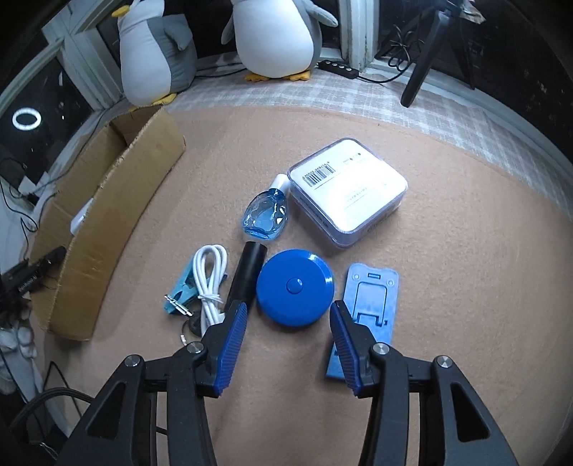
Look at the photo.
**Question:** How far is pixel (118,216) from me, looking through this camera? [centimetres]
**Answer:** Approximately 16.2 centimetres

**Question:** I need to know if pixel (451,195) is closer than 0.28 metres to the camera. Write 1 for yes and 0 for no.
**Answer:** 1

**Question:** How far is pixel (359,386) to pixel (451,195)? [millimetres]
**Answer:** Approximately 184 millimetres

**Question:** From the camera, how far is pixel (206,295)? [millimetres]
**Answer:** Approximately 132 millimetres

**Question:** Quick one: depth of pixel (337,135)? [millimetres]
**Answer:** Approximately 199 millimetres

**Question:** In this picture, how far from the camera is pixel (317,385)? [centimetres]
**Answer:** Approximately 12.3 centimetres

